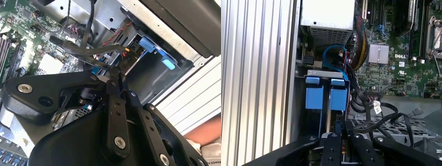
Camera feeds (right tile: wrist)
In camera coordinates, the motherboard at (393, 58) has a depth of 12 inches.
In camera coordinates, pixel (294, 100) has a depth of 7 inches.
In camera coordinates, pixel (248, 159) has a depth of 13 inches.
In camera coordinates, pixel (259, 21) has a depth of 13 inches.
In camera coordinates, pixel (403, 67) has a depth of 12 inches.
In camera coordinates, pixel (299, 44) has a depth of 7 inches.
